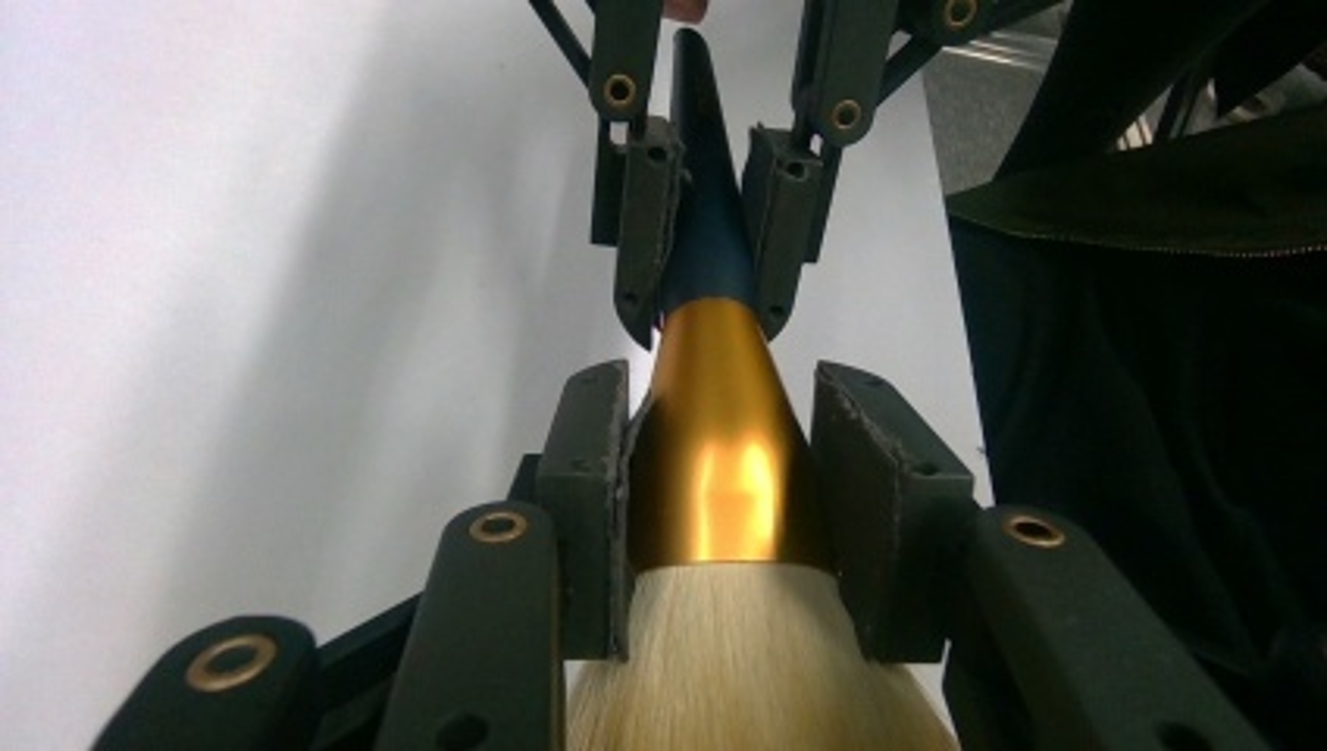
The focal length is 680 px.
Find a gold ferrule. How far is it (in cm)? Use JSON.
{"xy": [721, 508], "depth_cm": 7.7}
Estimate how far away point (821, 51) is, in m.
0.106
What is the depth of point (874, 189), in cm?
23.9
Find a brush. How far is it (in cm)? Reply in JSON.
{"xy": [743, 677], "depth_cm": 6.4}
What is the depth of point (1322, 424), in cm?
25.4
